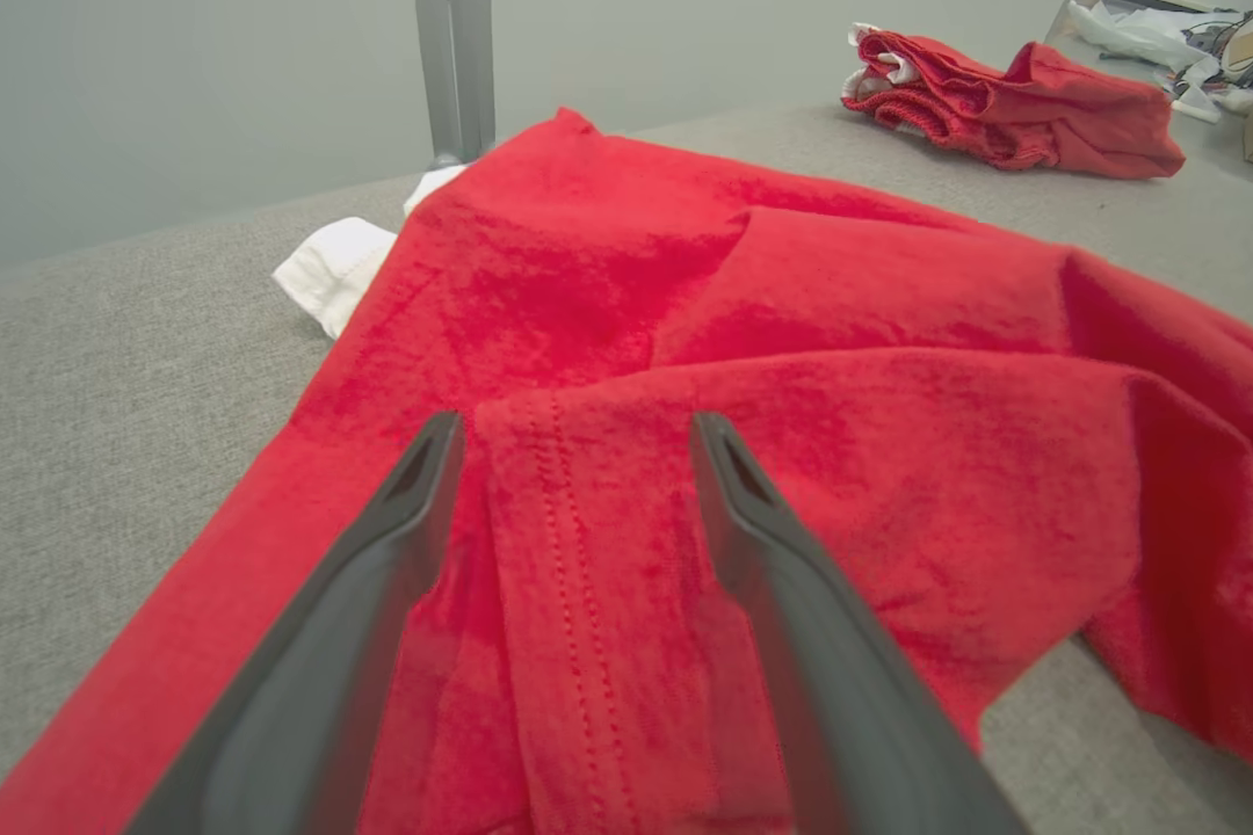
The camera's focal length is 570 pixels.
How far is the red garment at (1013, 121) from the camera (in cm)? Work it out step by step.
Real size ≈ 6.1 cm
Endpoints: (1010, 168), (1020, 50)
Size in the image = √((1020 − 1010)² + (168 − 50)²) = 118 px
Distance = focal length × real size ÷ size in the image = 570 × 6.1 ÷ 118 = 29.5 cm
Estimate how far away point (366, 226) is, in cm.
18.6
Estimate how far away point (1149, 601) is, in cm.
12.3
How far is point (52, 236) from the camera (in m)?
0.472
